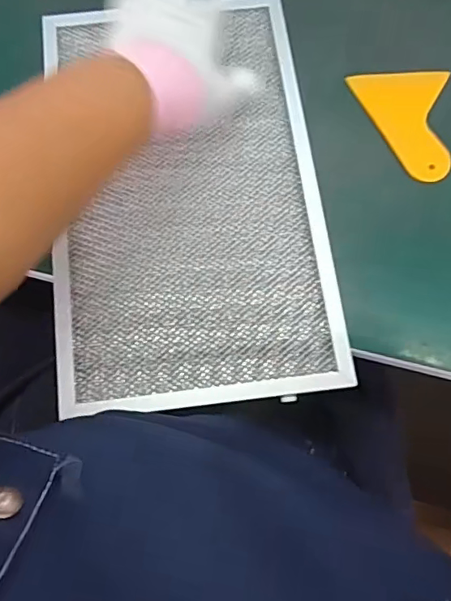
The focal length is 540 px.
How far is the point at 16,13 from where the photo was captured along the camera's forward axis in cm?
48.3

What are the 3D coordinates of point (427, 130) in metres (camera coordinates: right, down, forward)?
(0.166, -0.140, 0.441)

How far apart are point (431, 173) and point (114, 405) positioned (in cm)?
30.4

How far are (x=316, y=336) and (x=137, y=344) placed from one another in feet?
0.429

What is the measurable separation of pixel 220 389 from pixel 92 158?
0.185 meters

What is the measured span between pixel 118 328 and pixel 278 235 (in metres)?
0.141

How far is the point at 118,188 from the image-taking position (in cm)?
41.3

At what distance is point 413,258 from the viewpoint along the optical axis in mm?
417

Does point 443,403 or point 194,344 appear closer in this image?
point 194,344

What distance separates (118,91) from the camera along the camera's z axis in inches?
11.64

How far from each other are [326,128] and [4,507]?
36.1cm

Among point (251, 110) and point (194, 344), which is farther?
point (251, 110)

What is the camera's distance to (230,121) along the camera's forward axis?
1.424 ft

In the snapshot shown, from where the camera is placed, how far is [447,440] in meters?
0.848

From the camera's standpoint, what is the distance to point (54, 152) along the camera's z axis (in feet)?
0.903

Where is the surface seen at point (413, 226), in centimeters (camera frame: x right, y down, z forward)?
(14.6, -5.8, 42.2)

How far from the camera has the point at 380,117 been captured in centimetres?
44.5

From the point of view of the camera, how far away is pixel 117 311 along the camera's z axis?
1.298 ft

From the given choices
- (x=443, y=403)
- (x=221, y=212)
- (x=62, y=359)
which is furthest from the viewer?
(x=443, y=403)

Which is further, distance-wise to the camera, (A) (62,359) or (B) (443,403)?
(B) (443,403)

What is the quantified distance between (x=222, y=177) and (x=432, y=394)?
1.976ft

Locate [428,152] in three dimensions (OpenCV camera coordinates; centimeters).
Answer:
(16.5, -12.0, 43.7)

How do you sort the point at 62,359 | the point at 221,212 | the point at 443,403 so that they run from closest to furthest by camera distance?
the point at 62,359, the point at 221,212, the point at 443,403
